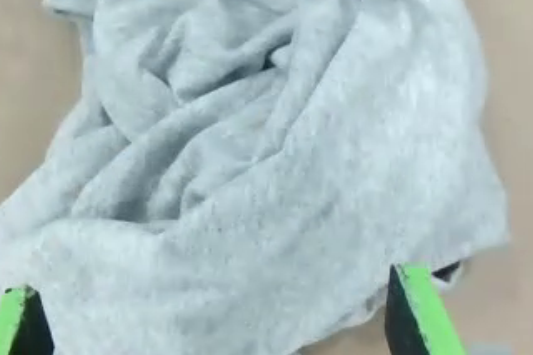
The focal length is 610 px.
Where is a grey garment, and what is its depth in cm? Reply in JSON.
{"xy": [245, 224], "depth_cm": 17.4}
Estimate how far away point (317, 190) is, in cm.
17.7
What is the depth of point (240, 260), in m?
0.175
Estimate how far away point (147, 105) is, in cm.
23.2
